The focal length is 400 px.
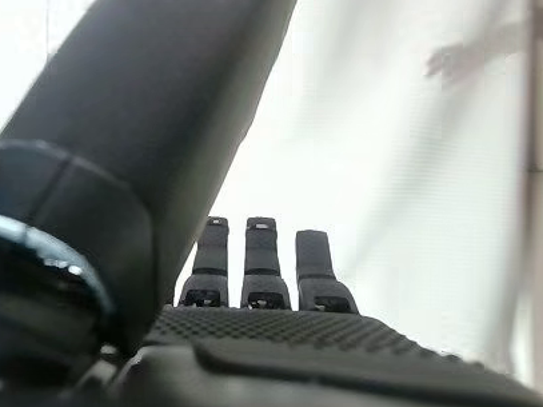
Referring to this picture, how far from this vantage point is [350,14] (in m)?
0.419

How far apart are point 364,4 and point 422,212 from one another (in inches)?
8.25

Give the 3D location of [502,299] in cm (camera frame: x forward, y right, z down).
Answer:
(44.2, 21.7, 9.2)

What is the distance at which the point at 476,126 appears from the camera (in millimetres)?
429

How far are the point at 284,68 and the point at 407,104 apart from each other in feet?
0.399

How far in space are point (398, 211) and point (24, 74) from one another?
1.151 m

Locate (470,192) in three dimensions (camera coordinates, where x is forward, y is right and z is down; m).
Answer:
(0.425, 0.182, -0.011)

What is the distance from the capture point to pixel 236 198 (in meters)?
0.433

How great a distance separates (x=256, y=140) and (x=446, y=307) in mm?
239

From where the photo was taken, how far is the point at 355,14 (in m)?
0.420

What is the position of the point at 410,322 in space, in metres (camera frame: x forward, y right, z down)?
(0.410, 0.125, 0.110)

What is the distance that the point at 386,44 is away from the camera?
42.2cm

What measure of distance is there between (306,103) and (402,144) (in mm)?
98

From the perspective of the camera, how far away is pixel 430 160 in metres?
0.419

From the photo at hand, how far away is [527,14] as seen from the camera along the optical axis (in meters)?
0.443

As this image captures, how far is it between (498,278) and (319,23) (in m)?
0.300

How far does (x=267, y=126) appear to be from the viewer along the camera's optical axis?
1.378 feet

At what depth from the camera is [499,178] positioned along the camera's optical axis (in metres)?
0.429
